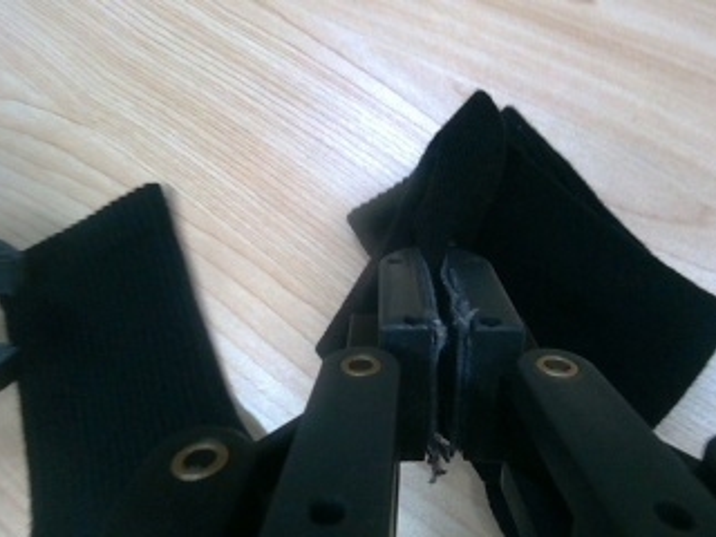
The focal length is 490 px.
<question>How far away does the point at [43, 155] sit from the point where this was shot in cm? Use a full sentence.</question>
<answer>The point at [43, 155] appears at a camera distance of 21.5 cm.</answer>
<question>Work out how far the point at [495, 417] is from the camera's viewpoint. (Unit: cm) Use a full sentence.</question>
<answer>The range from the camera to the point at [495, 417] is 7.8 cm.</answer>
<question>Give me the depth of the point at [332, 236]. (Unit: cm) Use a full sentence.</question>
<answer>The range from the camera to the point at [332, 236] is 17.5 cm.</answer>
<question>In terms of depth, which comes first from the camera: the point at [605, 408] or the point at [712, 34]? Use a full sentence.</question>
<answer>Between the point at [605, 408] and the point at [712, 34], the lens is nearest to the point at [605, 408].</answer>
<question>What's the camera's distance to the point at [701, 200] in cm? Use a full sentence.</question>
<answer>The point at [701, 200] appears at a camera distance of 15.2 cm.</answer>
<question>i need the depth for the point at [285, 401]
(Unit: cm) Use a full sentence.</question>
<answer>The camera's distance to the point at [285, 401] comes out to 16.1 cm.</answer>
